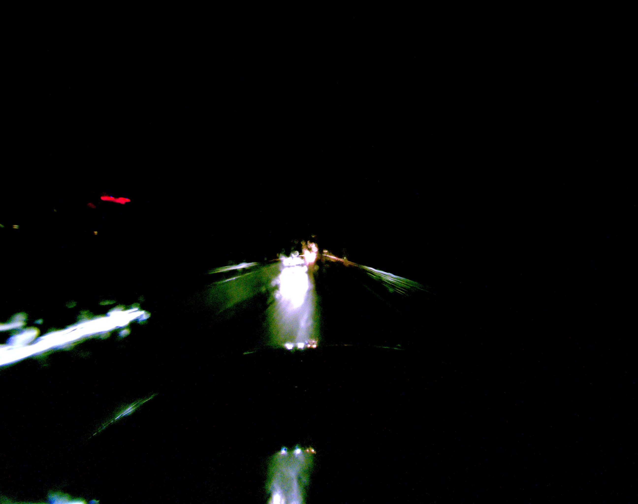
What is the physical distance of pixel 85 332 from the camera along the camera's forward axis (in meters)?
3.35

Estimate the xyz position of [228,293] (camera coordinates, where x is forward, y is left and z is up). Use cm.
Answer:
(653, 260, -116)

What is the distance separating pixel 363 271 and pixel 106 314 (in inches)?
505

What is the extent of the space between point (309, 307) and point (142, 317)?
4001 mm

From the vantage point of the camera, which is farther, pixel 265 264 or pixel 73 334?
pixel 265 264

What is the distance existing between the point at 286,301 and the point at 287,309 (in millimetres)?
832

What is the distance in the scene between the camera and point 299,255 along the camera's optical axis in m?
26.7

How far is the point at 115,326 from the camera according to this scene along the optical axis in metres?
3.42

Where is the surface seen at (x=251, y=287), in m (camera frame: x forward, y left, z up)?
(10.74, 3.25, -1.66)

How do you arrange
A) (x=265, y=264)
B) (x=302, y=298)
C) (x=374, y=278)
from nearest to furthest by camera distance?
(x=302, y=298) < (x=374, y=278) < (x=265, y=264)

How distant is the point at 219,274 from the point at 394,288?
5.88 m

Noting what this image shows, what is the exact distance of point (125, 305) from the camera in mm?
3588

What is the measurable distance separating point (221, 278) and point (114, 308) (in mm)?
2754

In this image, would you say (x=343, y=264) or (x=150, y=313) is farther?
(x=343, y=264)

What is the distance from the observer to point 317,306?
691cm

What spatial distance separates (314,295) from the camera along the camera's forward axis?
8.53 meters

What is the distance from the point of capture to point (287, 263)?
2655 cm

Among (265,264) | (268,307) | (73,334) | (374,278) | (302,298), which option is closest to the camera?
(73,334)

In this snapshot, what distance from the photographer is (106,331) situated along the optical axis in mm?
3346

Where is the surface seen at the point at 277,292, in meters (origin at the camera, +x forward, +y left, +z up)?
(9.45, 1.81, -1.64)

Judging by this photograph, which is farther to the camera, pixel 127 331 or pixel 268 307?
pixel 268 307

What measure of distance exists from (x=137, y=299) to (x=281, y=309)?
3.45 m

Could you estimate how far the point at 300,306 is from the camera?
7010 millimetres
